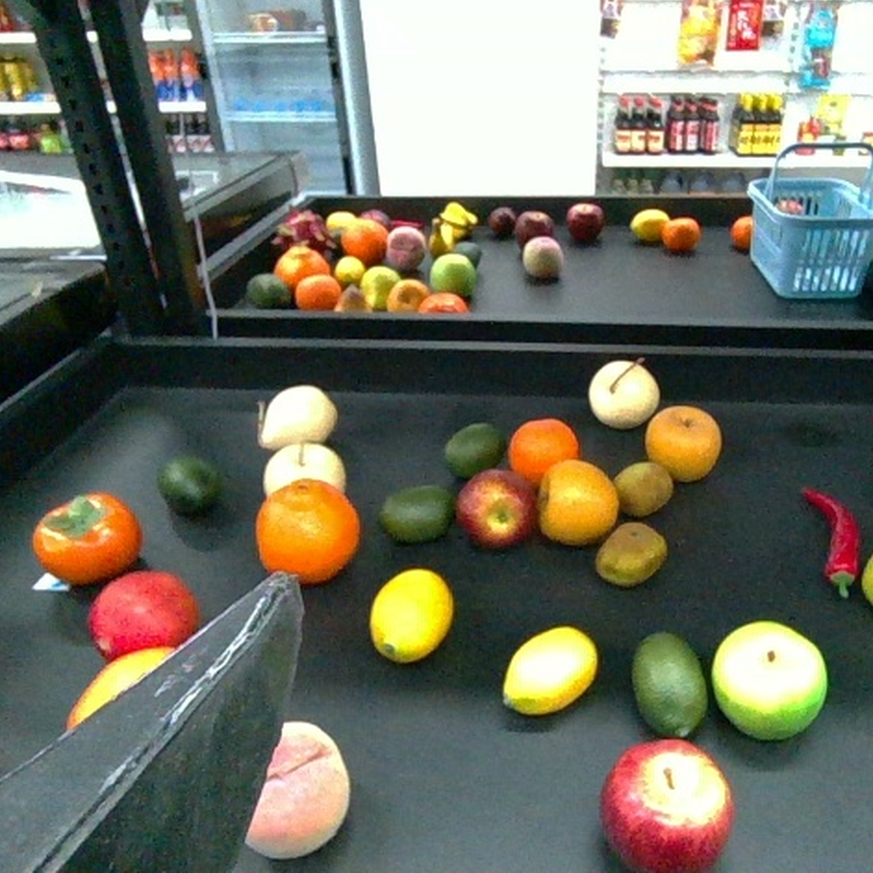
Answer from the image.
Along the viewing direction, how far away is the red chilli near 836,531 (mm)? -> 738mm
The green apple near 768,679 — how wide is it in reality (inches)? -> 3.4in
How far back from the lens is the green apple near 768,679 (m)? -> 0.543m
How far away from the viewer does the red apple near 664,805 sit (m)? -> 0.453m
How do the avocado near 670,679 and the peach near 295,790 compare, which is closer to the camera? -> The peach
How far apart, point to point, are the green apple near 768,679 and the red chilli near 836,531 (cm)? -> 24.9cm
